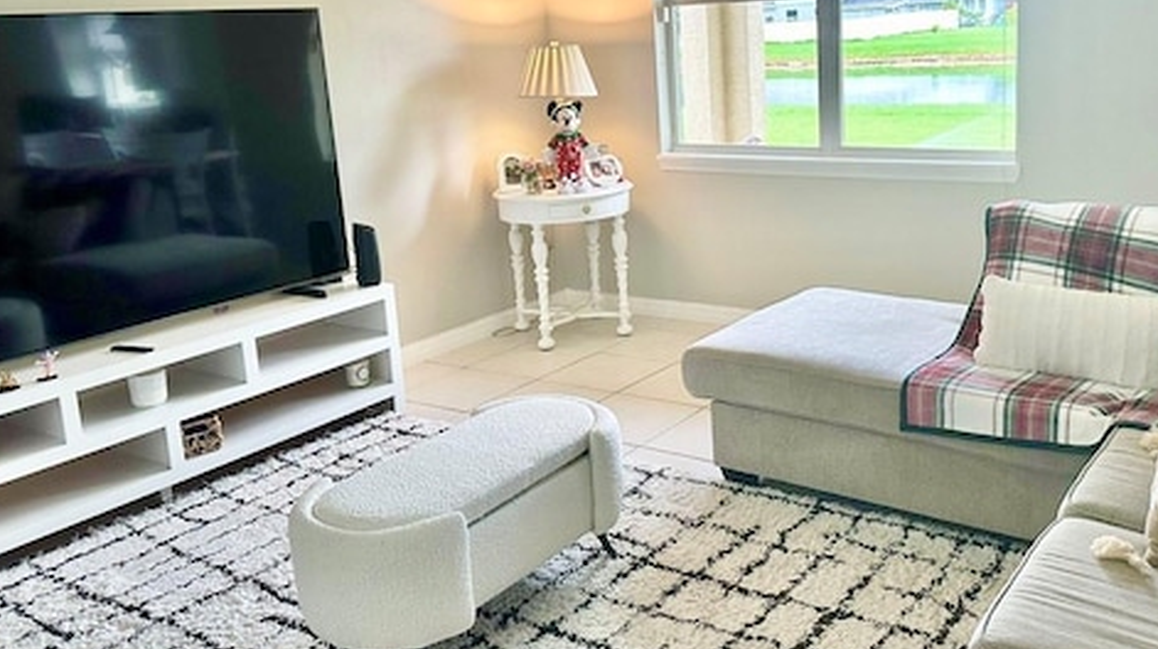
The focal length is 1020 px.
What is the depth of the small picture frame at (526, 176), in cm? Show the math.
Endpoints: (497, 172), (547, 172)
Real size ≈ 22.4 cm
Apparent size = 547 - 497 = 50 px
Distance from the camera = focal length · real size / apparent size = 1020 · 22.4 / 50 = 457.0 cm
